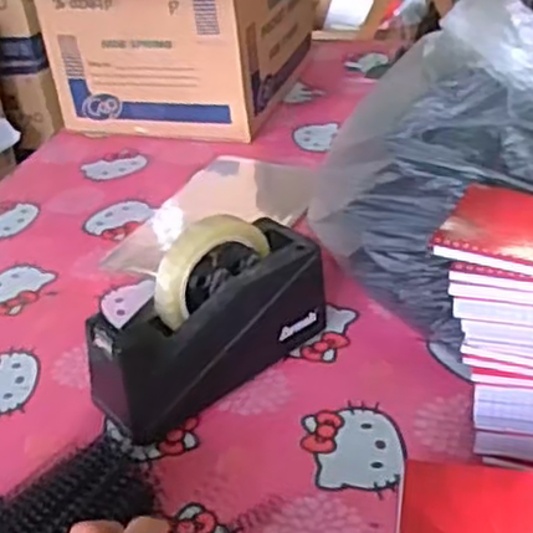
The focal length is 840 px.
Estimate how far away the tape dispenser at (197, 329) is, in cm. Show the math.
Edges: (91, 397), (318, 245)
Physical size ≈ 22.3 cm
Apparent size = √((318 − 91)² + (397 − 245)²) = 273 px
Depth = focal length × physical size / apparent size = 840 × 22.3 / 273 = 68.6 cm
